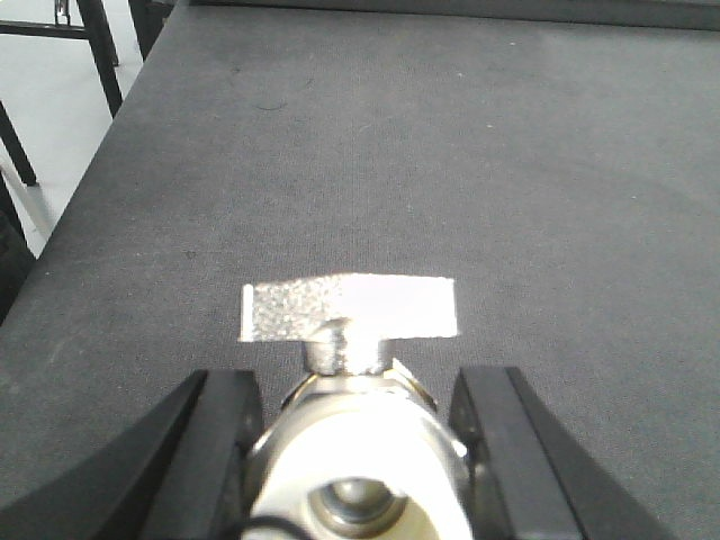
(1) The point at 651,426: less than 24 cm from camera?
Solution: no
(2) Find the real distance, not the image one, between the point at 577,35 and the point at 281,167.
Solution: 52.3 cm
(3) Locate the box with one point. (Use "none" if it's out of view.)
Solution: none
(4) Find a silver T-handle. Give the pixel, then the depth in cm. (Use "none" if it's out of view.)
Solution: 348,326, 11.2 cm
